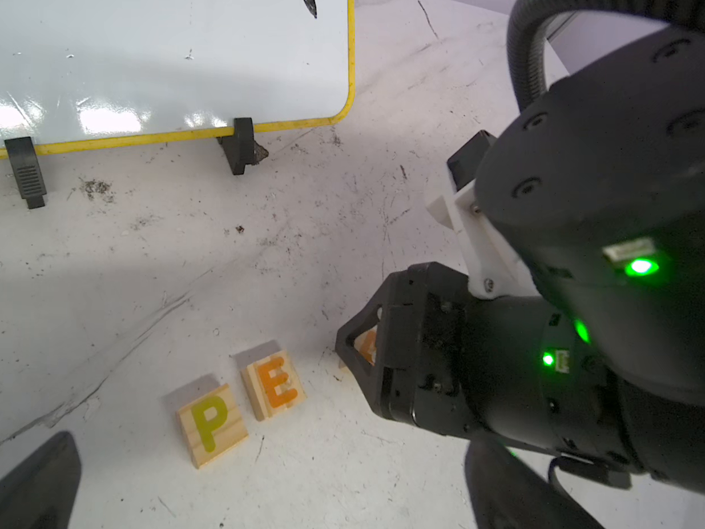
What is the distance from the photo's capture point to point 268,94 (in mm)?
273

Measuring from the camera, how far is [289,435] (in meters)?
0.24

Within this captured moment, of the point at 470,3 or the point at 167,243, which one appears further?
the point at 470,3

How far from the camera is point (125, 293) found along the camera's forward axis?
0.21 metres

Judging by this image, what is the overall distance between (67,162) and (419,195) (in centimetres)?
29.6

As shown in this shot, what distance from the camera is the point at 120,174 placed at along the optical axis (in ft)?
0.78

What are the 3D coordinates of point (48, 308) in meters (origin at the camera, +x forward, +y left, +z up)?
(0.189, 0.169, -0.024)

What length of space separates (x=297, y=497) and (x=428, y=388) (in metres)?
0.11

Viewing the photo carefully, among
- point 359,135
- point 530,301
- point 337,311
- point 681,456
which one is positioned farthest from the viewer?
point 359,135

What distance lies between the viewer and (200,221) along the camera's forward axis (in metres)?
0.26

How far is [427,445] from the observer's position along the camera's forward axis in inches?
11.15

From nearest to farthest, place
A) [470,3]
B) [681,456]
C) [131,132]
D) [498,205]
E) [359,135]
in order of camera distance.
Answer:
[498,205], [681,456], [131,132], [359,135], [470,3]

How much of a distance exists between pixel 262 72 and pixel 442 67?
31.3 centimetres

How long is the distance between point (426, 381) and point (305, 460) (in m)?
0.10

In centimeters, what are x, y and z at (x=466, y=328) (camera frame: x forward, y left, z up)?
(18.8, -4.9, -2.6)

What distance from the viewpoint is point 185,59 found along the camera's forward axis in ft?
0.76

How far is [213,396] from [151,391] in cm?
3.6

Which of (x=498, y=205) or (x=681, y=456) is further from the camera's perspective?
(x=681, y=456)

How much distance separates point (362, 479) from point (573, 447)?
135 mm

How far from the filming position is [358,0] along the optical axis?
0.47 m

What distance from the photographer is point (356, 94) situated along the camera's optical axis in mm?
399

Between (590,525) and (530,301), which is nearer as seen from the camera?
(590,525)

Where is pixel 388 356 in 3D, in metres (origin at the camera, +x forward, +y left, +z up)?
(0.187, -0.015, -0.039)
